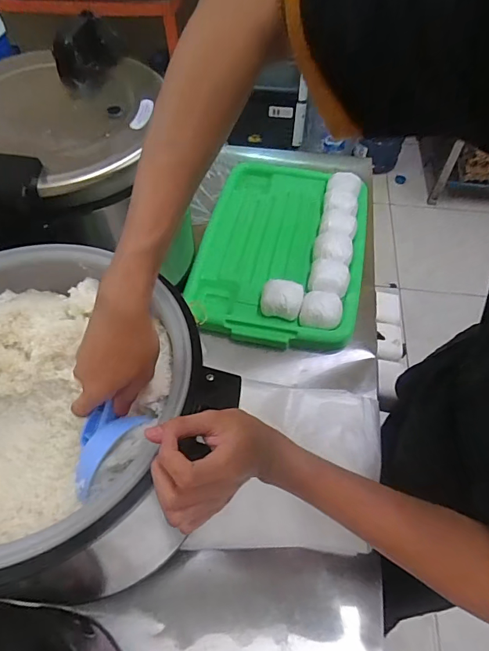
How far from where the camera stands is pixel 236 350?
83.2 centimetres

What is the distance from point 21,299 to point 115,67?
44.9 centimetres

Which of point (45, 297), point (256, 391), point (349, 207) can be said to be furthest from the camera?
point (349, 207)

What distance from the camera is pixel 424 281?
1.840 m

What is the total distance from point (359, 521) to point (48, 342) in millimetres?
356

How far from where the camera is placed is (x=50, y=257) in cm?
51.1

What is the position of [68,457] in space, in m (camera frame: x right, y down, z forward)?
(-0.203, 0.153, 0.476)

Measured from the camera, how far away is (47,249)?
20.13 inches

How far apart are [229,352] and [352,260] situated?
12.87 inches

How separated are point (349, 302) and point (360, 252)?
5.17 inches

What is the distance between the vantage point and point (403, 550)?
0.333 meters

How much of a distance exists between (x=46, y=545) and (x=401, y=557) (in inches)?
11.22

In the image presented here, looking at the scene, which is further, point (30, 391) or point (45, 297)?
point (45, 297)

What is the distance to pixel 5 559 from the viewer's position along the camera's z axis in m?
0.318

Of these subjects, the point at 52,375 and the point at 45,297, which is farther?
the point at 45,297

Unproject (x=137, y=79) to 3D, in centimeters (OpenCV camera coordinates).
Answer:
(-18.1, -41.8, 69.8)

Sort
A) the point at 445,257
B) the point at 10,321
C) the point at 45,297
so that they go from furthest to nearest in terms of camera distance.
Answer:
the point at 445,257, the point at 45,297, the point at 10,321

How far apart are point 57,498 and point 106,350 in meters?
0.235

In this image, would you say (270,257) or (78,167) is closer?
(78,167)

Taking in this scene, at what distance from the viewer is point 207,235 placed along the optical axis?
0.921m

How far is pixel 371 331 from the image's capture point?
2.685 ft

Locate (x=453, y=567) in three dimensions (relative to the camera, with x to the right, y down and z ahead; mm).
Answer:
(164, 190, 322)

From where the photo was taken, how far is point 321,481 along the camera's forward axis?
1.204 ft
